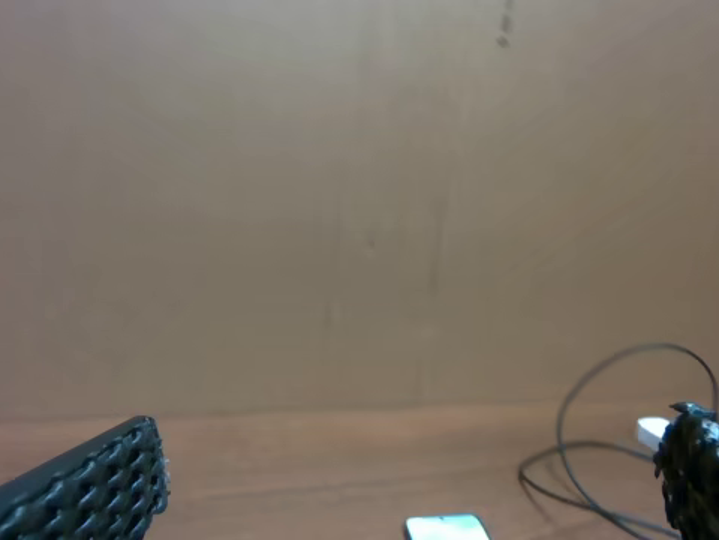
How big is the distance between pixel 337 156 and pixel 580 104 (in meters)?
0.373

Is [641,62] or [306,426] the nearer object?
[306,426]

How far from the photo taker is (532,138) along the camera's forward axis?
0.683m

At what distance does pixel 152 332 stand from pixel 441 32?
1.706ft

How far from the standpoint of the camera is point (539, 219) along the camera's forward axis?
71.1 centimetres

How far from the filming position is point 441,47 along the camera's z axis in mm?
625

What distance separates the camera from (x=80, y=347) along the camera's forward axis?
23.15 inches

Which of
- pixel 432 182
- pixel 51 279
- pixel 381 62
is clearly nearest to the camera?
pixel 51 279

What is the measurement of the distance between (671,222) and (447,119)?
446mm

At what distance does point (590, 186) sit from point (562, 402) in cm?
34.7

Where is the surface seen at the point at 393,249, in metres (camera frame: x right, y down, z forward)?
(0.047, -0.027, 0.662)

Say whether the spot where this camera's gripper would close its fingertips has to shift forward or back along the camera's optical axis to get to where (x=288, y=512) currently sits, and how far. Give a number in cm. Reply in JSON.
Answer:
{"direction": "forward", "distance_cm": 37.3}

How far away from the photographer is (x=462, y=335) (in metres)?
0.713

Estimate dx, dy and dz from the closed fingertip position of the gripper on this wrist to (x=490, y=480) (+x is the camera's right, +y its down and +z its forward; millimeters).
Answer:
(143, 206, 448)

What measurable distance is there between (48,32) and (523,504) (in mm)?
699

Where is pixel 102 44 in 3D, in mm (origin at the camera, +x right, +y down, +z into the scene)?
(-271, -239, 537)

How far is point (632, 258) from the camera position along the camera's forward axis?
0.769 meters

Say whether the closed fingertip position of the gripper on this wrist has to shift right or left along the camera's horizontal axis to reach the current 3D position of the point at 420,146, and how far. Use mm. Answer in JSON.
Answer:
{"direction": "right", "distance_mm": 75}

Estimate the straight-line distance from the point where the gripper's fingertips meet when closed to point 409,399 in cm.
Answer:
63.8

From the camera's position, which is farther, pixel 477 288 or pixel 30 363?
pixel 477 288

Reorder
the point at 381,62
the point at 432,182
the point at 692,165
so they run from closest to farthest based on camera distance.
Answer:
1. the point at 381,62
2. the point at 432,182
3. the point at 692,165

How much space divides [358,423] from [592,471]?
29.9 centimetres

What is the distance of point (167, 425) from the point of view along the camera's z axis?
0.600 meters

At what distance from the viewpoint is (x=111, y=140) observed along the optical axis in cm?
55.7

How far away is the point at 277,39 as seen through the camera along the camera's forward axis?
577 millimetres

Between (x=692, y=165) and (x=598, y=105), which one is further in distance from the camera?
(x=692, y=165)

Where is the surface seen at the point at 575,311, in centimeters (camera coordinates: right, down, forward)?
(35.0, 6.7, 75.9)
